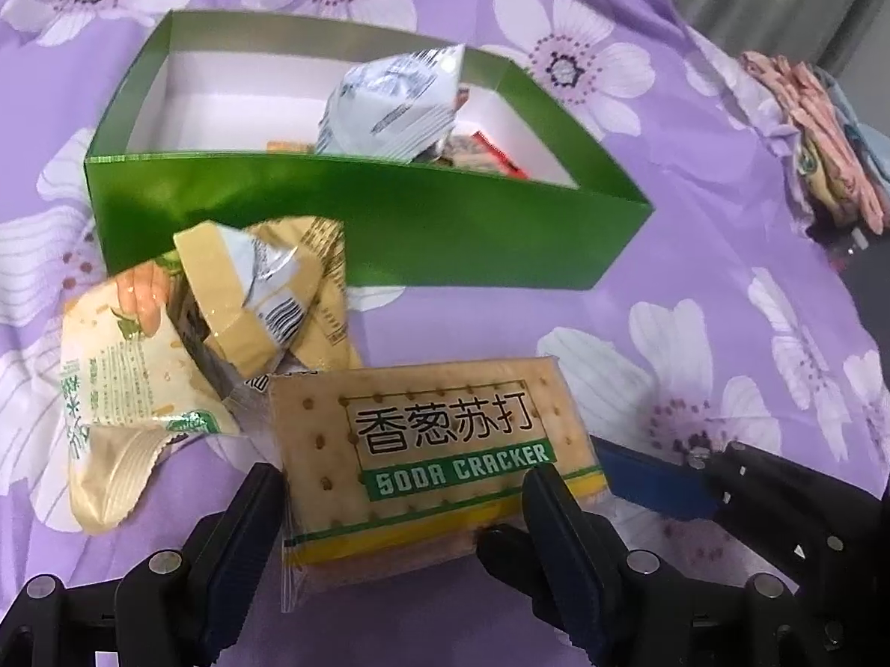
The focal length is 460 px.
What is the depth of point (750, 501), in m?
0.116
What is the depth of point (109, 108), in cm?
13.4
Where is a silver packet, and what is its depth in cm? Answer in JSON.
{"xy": [395, 102], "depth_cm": 15.3}
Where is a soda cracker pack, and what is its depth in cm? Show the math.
Pixel: (439, 446)
Edges: (408, 365), (453, 558)
Size in pixels = √((453 − 408)² + (558 − 365)²) = 198 px
True size ≈ 5.6 cm
Depth = focal length × true size / size in pixels = 460 × 5.6 / 198 = 13.0 cm
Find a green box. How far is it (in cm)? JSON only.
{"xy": [365, 229], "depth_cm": 18.3}
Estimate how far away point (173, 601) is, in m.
0.065
